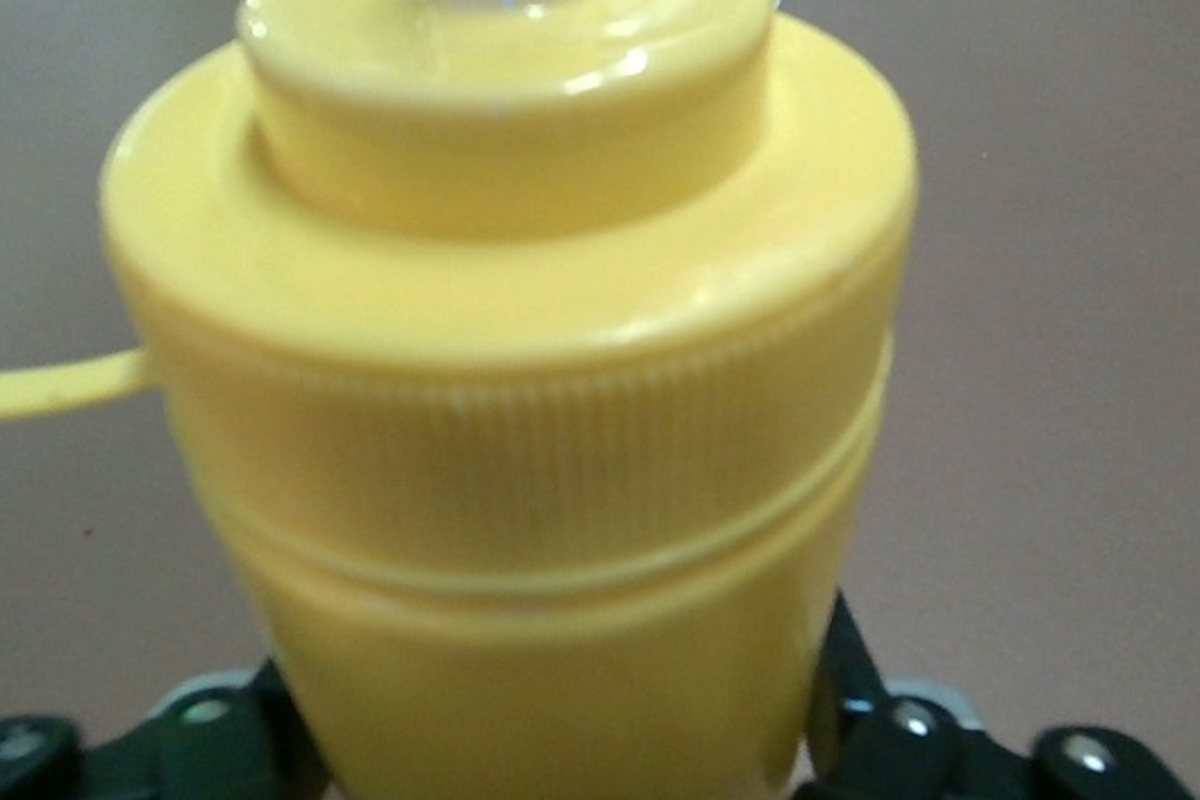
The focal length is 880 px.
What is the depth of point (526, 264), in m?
0.069
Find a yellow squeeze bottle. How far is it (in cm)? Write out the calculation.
Location: (505, 255)
Endpoints: (123, 290), (896, 290)
Apparent span = 896 - 123 = 773 px
Actual span ~ 6.5 cm
Depth = focal length * actual span / apparent span = 880 * 6.5 / 773 = 7.4 cm
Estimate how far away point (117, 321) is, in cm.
28.5
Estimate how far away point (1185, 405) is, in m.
0.263
